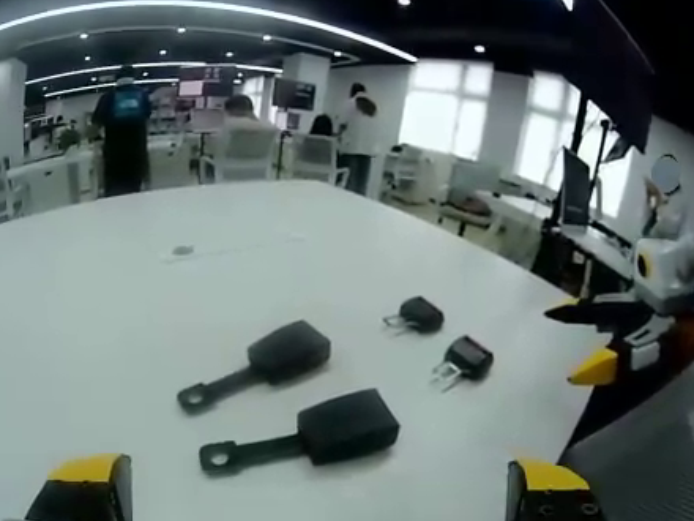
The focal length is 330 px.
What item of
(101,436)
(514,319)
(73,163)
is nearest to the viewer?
(101,436)

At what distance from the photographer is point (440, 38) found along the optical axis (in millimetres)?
4718

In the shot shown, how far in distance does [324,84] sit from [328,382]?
7.28 meters

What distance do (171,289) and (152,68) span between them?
655.9 cm

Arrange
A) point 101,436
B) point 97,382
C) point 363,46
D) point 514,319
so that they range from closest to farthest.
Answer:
point 101,436 → point 97,382 → point 514,319 → point 363,46

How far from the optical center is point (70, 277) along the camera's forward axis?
40.0cm

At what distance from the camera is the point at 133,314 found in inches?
13.80

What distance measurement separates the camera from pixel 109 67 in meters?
4.22

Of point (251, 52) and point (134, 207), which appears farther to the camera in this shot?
point (251, 52)

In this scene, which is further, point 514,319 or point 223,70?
point 223,70

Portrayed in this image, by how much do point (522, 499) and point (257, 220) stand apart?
2.470 feet

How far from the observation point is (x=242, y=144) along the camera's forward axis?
98.57 inches

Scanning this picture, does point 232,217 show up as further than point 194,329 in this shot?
Yes

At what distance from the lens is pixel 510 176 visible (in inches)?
191.01

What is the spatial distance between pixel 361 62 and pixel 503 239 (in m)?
5.68

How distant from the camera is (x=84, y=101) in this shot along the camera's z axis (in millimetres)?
4245

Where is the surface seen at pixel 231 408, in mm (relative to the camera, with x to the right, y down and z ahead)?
(-100, 127, 258)

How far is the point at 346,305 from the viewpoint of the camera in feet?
1.50

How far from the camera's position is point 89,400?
0.716ft

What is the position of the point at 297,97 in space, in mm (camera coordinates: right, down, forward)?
(-684, -2486, 4596)

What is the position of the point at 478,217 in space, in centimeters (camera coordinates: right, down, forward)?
(134.8, -46.7, 323.3)

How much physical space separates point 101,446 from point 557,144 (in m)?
5.70

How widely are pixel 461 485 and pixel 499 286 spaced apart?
482 millimetres
